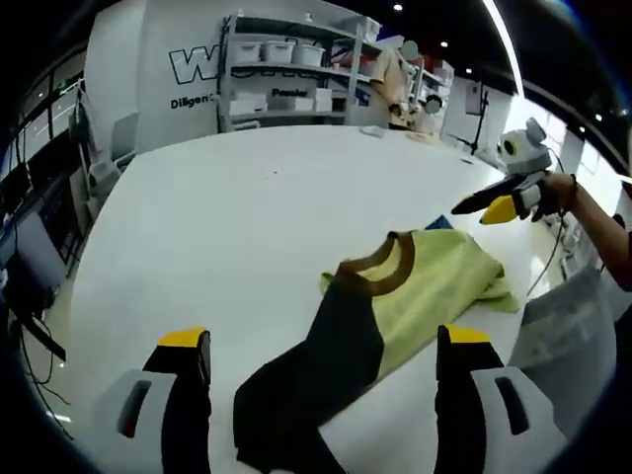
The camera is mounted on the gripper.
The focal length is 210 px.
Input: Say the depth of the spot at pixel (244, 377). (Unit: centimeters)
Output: Somewhere near 15.0 cm.
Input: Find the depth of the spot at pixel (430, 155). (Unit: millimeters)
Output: Looks like 918 mm.
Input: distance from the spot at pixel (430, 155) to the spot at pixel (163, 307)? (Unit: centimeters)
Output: Around 116.3 cm.
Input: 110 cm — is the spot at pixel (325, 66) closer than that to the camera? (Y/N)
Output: N
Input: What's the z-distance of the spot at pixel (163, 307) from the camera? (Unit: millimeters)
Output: It's roughly 185 mm from the lens.
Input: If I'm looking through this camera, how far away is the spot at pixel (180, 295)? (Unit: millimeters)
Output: The camera is 203 mm from the spot at pixel (180, 295).
